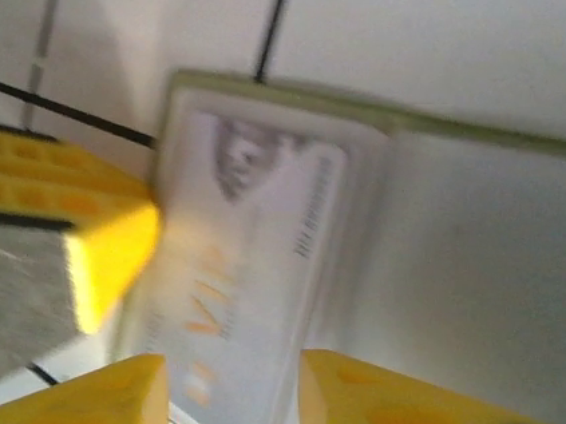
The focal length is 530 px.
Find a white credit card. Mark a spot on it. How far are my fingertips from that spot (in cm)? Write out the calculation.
Where the fingertips would meet: pixel (230, 379), depth ≈ 9.3 cm
White credit card: pixel (250, 198), depth ≈ 14.4 cm
Forward = object depth − fingertip depth = 14.4 − 9.3 = 5.1 cm
Right of the fingertips ≈ 0.7 cm
Down from the fingertips ≈ -3.1 cm
Total distance = √(forward² + right² + down²) = √(5.1² + 0.7² + (-3.1)²) = 6.0 cm
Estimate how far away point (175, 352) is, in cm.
15.8
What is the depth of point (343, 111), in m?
0.137
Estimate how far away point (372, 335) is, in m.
0.125
